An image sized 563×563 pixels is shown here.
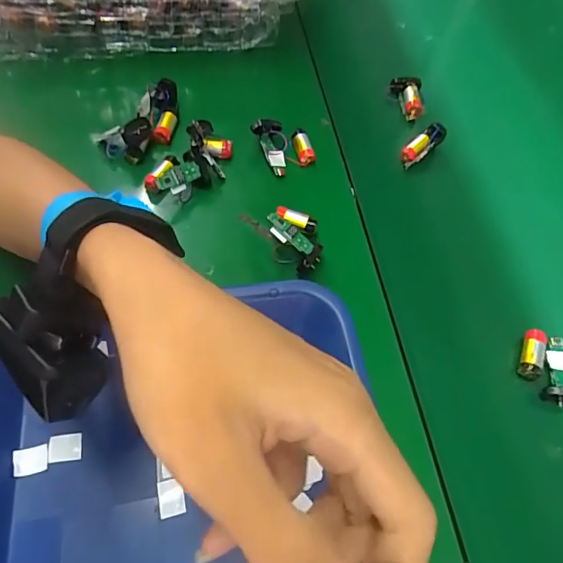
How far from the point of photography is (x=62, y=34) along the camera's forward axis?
0.45m

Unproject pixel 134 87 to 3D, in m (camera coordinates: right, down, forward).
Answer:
(-0.158, -0.209, 0.487)

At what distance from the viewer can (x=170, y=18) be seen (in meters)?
0.44

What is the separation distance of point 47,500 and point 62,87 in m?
0.39

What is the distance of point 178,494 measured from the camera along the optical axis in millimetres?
293

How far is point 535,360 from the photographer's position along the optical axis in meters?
0.36

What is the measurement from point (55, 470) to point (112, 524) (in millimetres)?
49

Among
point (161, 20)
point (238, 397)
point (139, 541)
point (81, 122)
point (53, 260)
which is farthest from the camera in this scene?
point (81, 122)

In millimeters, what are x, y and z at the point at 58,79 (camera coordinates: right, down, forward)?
(-229, -209, 467)

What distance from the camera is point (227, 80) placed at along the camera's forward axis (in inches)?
19.55

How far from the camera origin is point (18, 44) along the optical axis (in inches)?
17.65

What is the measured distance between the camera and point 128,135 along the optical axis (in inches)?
15.44

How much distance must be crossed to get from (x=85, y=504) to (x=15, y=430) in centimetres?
6.4

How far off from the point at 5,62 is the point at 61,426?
0.36 metres

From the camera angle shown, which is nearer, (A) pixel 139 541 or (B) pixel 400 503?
(B) pixel 400 503

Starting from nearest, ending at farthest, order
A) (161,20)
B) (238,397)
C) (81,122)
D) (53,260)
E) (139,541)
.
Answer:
(238,397)
(53,260)
(139,541)
(161,20)
(81,122)

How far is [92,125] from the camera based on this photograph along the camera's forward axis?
0.51 m

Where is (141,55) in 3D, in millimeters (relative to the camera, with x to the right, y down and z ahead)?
(-147, -238, 475)

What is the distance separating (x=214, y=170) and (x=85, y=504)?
0.27m

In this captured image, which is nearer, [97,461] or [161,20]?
[97,461]

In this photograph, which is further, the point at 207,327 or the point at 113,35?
the point at 113,35

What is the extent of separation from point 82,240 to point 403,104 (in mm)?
400

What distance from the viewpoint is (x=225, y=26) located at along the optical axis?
474 millimetres
